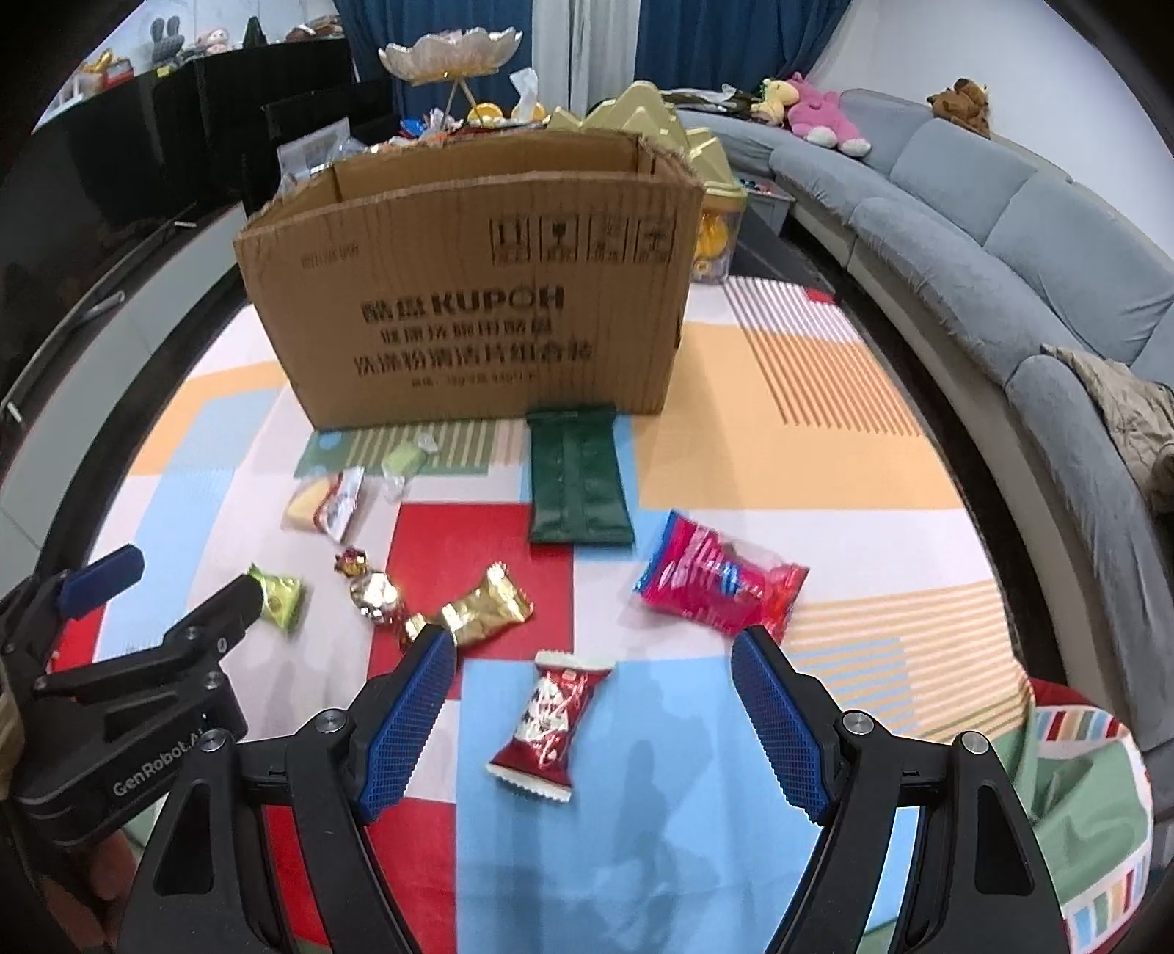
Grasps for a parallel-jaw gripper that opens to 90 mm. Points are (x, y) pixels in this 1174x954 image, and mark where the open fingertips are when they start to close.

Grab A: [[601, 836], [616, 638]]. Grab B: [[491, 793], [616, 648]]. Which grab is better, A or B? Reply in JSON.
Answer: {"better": "B", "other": "slips"}

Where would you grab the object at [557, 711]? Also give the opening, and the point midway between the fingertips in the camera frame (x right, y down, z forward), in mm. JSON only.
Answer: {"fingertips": [[504, 700], [606, 735]], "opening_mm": 45, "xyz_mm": [-16, 88, 172]}

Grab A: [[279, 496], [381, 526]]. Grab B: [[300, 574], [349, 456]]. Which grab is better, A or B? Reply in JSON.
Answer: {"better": "A", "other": "blocked"}

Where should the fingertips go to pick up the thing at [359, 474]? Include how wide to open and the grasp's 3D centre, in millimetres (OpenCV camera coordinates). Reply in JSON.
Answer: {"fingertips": [[285, 495], [374, 522]], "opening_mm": 72, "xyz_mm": [-154, 2, 228]}

